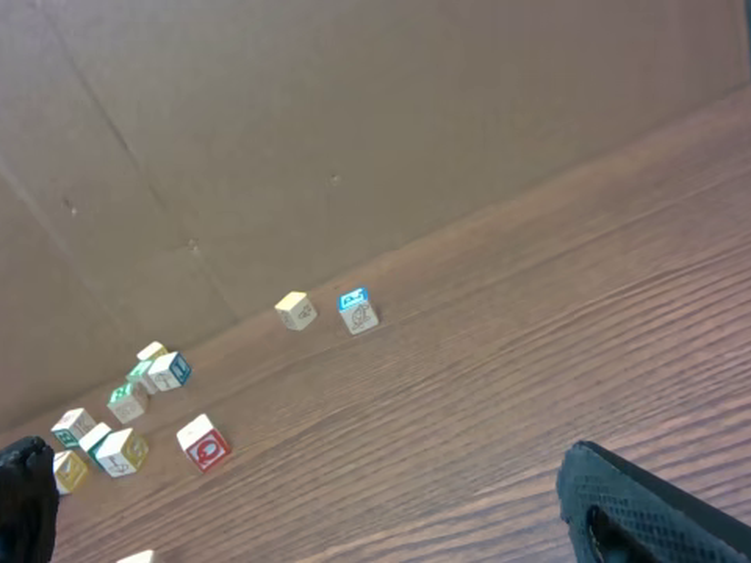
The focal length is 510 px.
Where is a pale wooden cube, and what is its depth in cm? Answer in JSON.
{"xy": [124, 451], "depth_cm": 46.8}
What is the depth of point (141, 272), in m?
0.64
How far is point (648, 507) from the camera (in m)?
0.07
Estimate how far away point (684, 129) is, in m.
0.54
